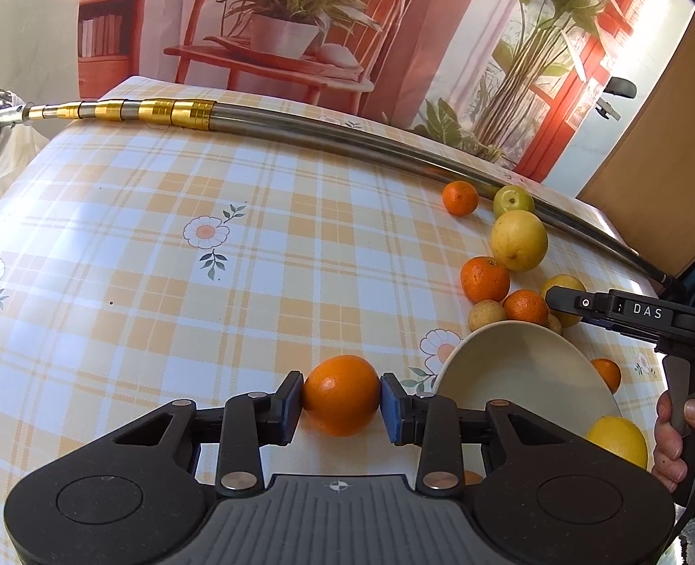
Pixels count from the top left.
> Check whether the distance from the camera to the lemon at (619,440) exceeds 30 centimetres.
no
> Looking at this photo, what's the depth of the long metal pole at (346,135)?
around 31.1 centimetres
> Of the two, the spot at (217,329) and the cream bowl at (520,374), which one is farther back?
the cream bowl at (520,374)
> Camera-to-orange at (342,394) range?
around 12.7 centimetres
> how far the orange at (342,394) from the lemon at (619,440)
around 18.7 centimetres
